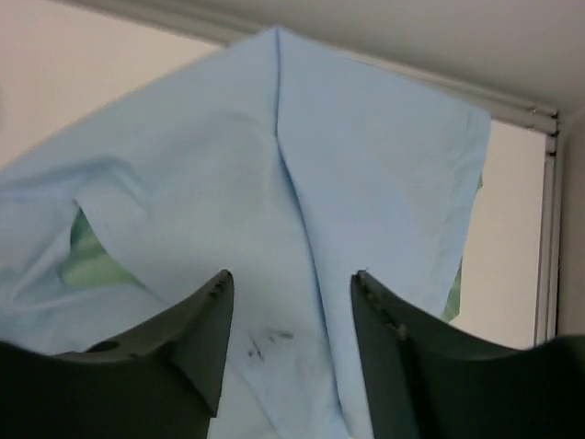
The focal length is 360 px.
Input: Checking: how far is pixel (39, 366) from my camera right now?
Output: 41 mm
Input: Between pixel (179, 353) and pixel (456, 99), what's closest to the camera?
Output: pixel (179, 353)
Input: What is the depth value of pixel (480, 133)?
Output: 464 mm
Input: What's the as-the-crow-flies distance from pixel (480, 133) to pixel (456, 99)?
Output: 55 mm
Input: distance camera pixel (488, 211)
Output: 448 mm
